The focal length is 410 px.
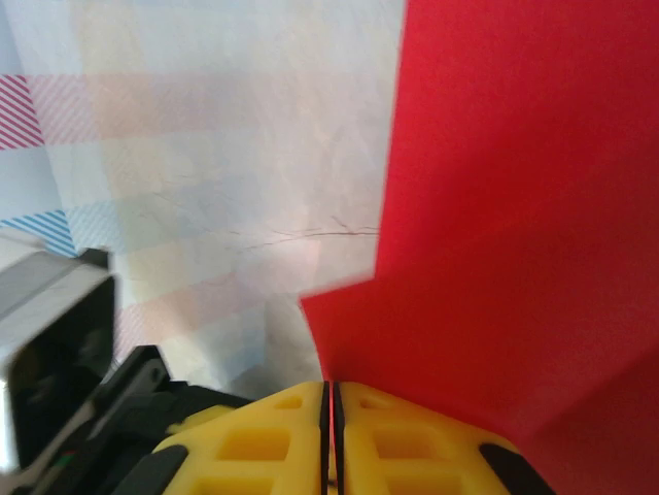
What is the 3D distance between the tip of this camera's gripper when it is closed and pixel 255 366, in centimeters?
9.1

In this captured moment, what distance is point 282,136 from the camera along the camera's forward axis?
0.116 meters

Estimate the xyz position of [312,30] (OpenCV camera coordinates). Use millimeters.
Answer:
(-3, -52, 96)

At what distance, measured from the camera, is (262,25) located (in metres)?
0.110

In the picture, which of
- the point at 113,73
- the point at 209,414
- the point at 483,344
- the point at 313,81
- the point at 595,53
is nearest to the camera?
the point at 595,53

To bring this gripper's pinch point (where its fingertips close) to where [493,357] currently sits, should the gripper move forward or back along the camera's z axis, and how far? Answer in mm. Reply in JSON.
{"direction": "back", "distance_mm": 19}

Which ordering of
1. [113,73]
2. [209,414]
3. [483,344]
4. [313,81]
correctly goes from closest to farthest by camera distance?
[483,344], [313,81], [209,414], [113,73]

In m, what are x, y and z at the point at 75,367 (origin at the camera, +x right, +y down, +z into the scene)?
(-0.073, 0.035, 0.117)

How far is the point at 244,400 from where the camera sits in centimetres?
15.2

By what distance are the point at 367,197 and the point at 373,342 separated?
3.4cm

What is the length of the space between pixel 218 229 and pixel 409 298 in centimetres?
10.4

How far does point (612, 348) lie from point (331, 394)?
5.6 centimetres

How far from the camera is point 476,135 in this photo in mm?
68

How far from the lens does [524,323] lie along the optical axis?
0.226ft

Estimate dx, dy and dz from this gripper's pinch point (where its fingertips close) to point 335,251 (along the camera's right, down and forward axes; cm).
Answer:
(0.1, -3.4, 1.9)

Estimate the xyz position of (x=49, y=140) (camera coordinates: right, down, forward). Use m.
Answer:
(-0.312, -0.123, 0.455)

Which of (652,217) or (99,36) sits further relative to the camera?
(99,36)

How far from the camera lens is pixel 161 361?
181 mm

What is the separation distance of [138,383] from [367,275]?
0.388 ft

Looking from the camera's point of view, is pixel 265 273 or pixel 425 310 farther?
pixel 265 273

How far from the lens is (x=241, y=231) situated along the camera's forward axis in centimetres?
15.1

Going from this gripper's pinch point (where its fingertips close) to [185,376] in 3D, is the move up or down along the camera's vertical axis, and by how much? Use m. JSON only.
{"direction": "down", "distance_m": 0.051}

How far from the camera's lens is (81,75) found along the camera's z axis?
271mm

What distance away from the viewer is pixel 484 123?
0.218ft

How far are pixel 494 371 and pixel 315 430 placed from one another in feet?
0.114

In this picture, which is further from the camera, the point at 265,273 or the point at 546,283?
the point at 265,273

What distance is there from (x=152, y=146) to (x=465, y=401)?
185 mm
